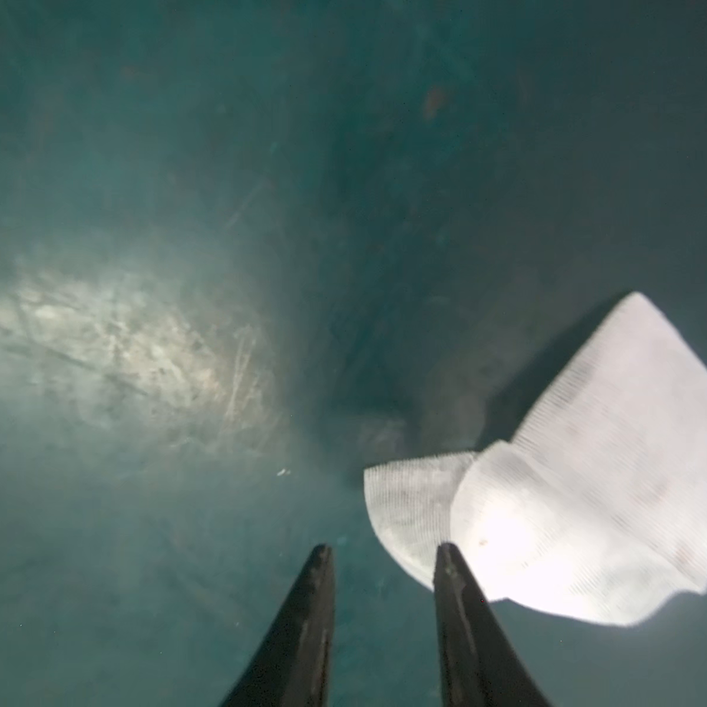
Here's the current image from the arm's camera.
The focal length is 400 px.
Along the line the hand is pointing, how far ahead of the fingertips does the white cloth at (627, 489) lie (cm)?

2.5 cm.

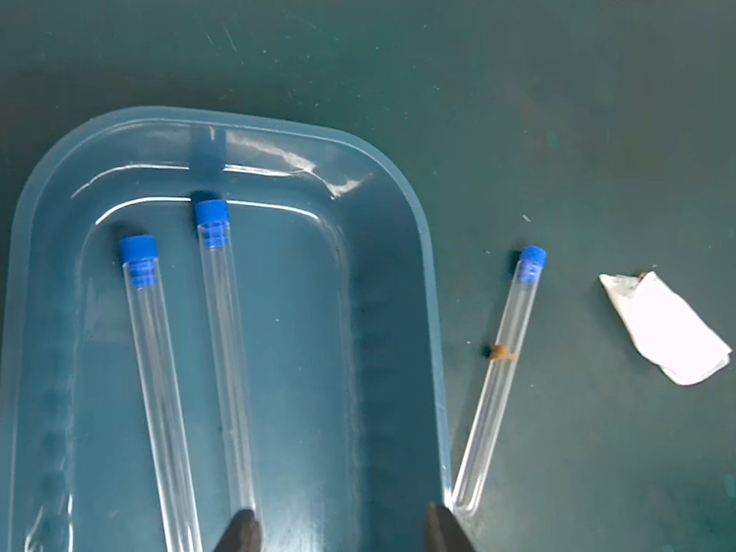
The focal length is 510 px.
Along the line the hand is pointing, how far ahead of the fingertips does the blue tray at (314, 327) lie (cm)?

16.2 cm.

